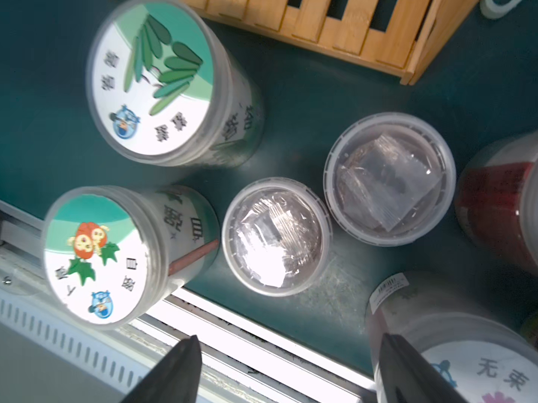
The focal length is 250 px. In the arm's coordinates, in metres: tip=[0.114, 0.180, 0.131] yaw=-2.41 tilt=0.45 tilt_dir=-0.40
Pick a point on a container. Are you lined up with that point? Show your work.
Container: pixel (129, 244)
Where the gripper would land: (308, 293)
Offset right in the picture ~ -0.104 m
Offset up in the picture ~ 0.028 m
Picture right, in the arm's axes = (cos(yaw), sin(yaw)) = (cos(-2.41), sin(-2.41)) = (-0.744, -0.668)
Picture up, in the arm's axes = (-sin(yaw), cos(yaw)) = (0.668, -0.744)
Move = offset right * picture right + offset up * picture up = -0.104 * (-0.744, -0.668) + 0.028 * (0.668, -0.744) = (0.096, 0.049) m
New position = tip + move = (0.114, 0.180) + (0.096, 0.049) = (0.210, 0.229) m
Length of the move = sqrt(0.096**2 + 0.049**2) = 0.108 m
Lined up (within 0.02 m)? 0.108 >= 0.02, so no
